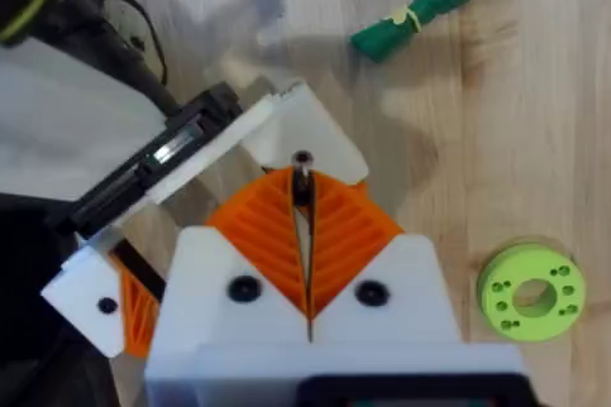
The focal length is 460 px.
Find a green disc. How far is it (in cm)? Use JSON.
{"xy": [528, 262], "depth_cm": 39.5}
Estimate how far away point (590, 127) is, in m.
0.383
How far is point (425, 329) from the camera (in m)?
0.110
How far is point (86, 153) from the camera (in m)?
0.185
